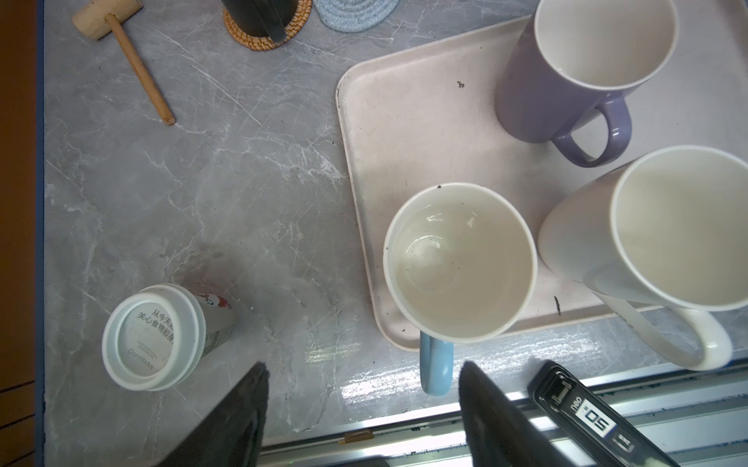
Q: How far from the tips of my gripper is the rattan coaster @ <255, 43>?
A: Approx. 34.7 centimeters.
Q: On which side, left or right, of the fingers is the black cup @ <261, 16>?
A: Left.
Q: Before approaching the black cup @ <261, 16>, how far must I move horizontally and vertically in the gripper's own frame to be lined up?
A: Left 8.9 centimeters, then up 14.1 centimeters.
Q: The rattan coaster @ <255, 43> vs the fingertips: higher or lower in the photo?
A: Higher.
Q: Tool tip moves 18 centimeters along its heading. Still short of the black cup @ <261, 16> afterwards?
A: Yes.
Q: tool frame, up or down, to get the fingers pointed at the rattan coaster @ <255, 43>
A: Up.
